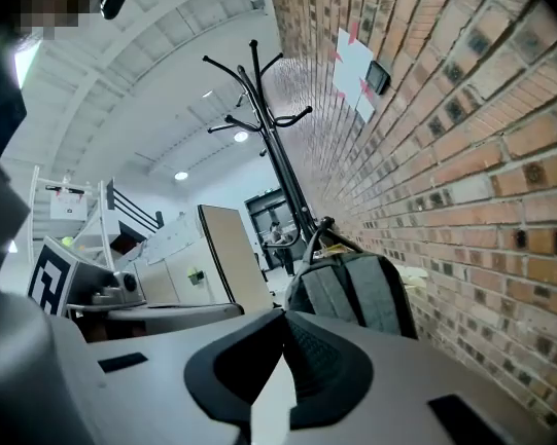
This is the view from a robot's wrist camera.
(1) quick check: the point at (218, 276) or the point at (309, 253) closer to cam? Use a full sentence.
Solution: Comparing the point at (218, 276) and the point at (309, 253), the smaller distance from the camera belongs to the point at (309, 253).
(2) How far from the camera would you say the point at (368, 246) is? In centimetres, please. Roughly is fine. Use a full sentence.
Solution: Measured from the camera, the point at (368, 246) is 103 centimetres away.
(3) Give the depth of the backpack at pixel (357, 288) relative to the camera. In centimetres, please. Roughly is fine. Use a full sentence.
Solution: The depth of the backpack at pixel (357, 288) is 25 centimetres.
